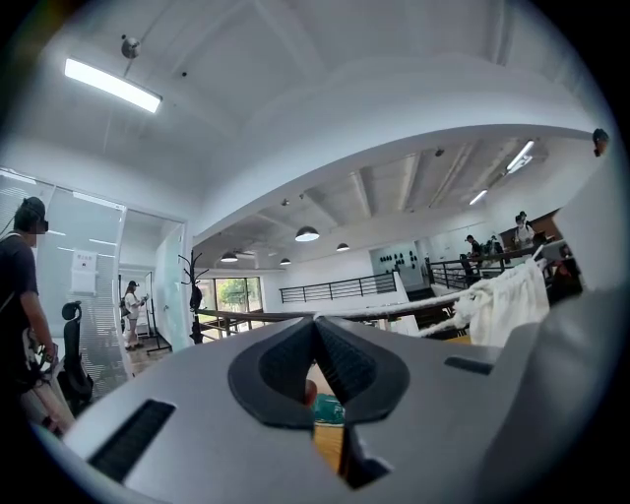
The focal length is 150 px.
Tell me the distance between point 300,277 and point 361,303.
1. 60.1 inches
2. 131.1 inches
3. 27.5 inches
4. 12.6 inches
2
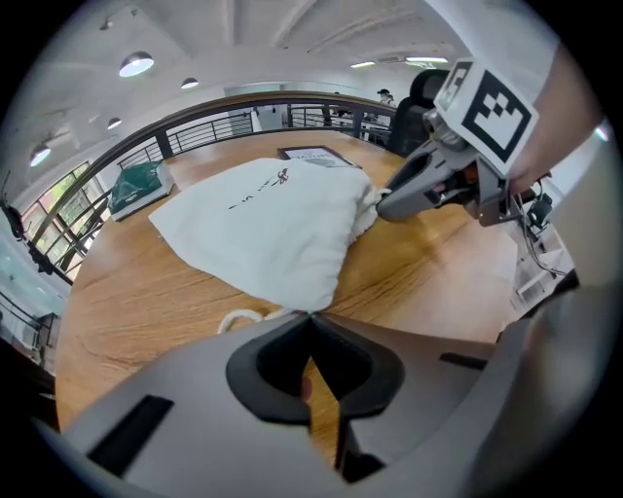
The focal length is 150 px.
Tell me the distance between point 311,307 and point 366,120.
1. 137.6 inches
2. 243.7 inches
1
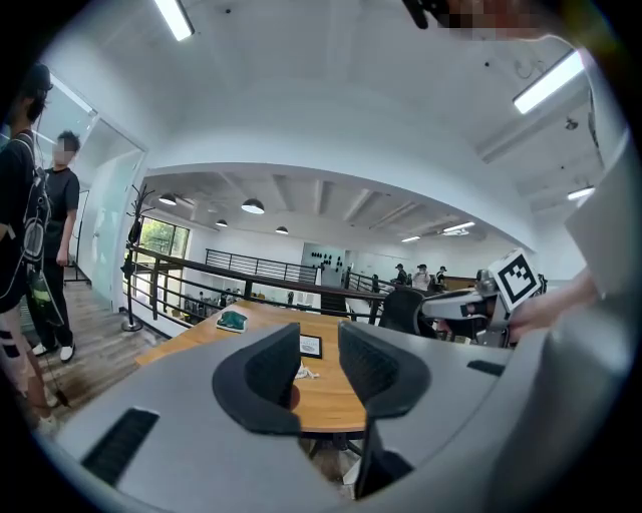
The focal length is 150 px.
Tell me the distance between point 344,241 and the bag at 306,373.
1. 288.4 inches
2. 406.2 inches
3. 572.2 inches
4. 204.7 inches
1
